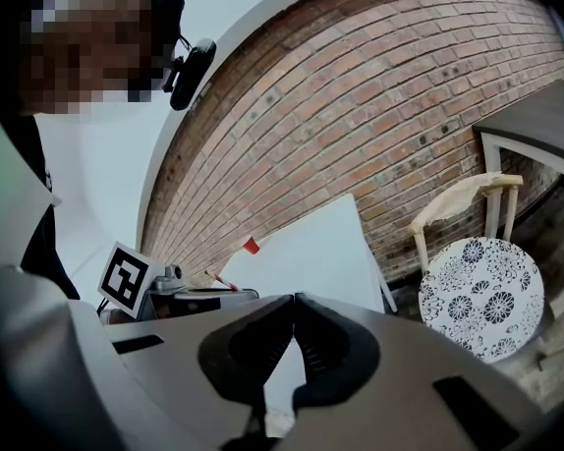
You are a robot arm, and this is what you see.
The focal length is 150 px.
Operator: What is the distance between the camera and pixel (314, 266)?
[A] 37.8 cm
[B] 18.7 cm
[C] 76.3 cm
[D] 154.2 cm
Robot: A
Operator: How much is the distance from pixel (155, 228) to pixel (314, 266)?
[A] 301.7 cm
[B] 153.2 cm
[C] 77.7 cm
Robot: B
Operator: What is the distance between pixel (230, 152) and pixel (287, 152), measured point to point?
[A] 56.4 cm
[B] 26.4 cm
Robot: B
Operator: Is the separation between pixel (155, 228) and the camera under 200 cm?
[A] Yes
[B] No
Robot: A
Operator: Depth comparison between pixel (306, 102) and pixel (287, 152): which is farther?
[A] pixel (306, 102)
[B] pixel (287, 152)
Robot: B
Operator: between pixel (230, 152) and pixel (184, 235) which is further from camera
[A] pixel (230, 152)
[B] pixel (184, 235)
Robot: B
